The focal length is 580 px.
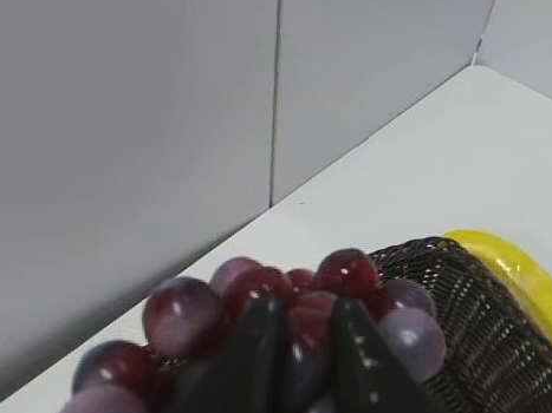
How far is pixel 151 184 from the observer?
46.0 centimetres

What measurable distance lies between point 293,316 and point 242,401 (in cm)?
3.3

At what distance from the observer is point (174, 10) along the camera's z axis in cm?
37.1

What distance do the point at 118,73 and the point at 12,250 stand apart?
0.459 feet

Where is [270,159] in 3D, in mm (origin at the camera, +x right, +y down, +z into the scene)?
(-6, -46, 568)

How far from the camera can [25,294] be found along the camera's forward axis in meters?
0.434

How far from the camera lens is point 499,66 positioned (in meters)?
0.805

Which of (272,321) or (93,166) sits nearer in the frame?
(272,321)

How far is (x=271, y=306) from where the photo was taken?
113 mm

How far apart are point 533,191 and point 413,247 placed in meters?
0.253

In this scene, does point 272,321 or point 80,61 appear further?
point 80,61

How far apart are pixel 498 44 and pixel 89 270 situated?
0.621 metres

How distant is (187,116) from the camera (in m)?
0.440

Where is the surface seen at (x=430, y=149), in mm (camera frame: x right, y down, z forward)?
(188, -70, 696)

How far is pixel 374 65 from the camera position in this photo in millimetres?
604

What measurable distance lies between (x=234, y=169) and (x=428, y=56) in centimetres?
30.6

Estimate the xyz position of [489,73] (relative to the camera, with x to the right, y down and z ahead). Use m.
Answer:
(0.298, -0.185, 0.796)

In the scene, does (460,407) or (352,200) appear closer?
(460,407)

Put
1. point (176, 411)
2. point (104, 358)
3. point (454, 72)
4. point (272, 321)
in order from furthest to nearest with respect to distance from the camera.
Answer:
point (454, 72) → point (104, 358) → point (272, 321) → point (176, 411)

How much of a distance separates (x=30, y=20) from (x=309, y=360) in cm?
27.4

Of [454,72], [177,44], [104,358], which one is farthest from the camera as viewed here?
[454,72]

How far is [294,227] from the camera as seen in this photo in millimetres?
617

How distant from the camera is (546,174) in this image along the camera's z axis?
0.670m
